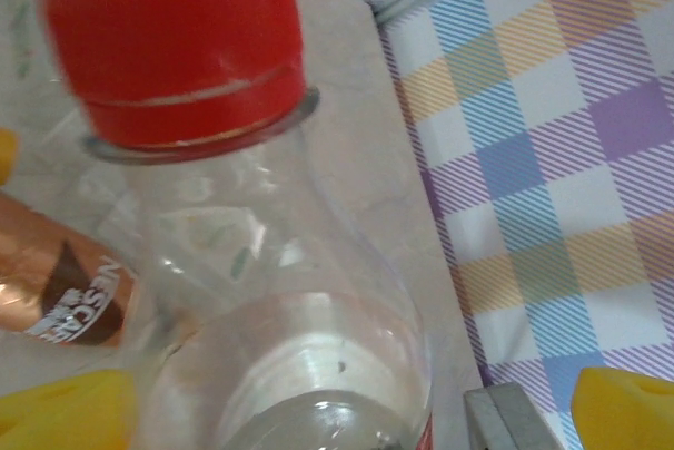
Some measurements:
<question>Current distance from fingertips to the brown bottle @ (x=65, y=286)?</question>
<answer>7.1 inches</answer>
